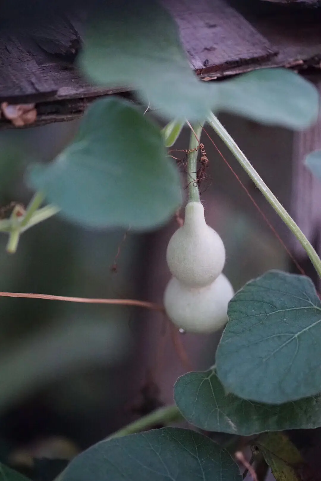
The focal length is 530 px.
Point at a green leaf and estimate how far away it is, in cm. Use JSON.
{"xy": [113, 172], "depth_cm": 32.0}
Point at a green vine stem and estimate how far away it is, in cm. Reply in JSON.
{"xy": [194, 164], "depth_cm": 44.4}
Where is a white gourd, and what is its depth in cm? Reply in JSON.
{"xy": [195, 250], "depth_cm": 43.4}
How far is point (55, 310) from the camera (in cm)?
59.4
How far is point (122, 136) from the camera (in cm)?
33.6
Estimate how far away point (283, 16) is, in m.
0.496
